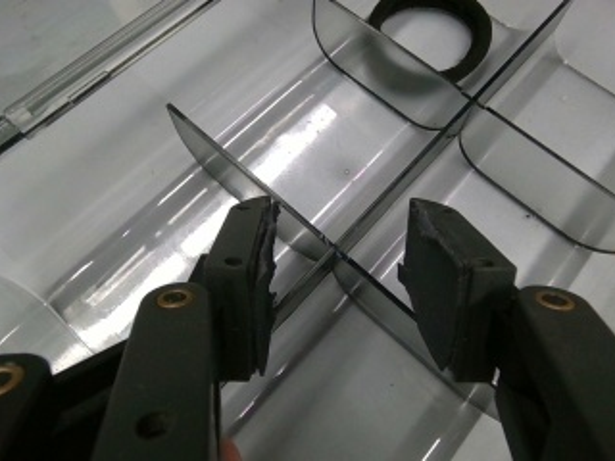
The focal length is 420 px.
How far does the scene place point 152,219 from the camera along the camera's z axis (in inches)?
4.90

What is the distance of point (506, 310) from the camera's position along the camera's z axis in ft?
0.185

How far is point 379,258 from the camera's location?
0.401 feet

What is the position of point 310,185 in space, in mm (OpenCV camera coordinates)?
(1, -14, 130)

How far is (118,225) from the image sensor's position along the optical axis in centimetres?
12.3

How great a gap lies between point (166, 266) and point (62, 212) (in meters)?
0.037

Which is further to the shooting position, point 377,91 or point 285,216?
point 377,91

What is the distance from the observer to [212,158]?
0.115 m

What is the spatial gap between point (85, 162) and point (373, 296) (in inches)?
3.87

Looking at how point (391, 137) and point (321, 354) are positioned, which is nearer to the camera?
point (321, 354)

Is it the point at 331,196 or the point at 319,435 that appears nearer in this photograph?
the point at 319,435

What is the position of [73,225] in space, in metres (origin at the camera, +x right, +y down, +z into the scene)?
(-0.069, -0.001, 0.123)

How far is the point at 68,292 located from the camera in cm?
11.6

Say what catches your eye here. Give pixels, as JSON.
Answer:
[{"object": "clear plastic compartment box", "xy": [49, 260]}]

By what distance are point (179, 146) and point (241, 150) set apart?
2.0 centimetres

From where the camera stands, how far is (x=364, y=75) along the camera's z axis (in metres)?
0.140

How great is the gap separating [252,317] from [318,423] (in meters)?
0.059

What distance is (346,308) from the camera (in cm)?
11.7
